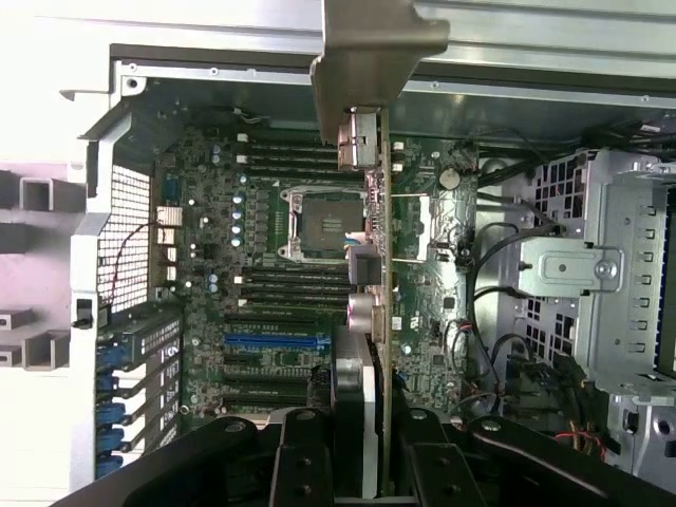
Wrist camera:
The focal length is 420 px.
closest to lens, point [423, 94] or the motherboard seen at [263, 305]: point [423, 94]
far object the gpu seen at [372, 263] vs the metal drive cage seen at [593, 263]: metal drive cage
point [198, 488] camera depth (mm): 88
camera proximity point [495, 296] vs point [607, 279]: point [607, 279]
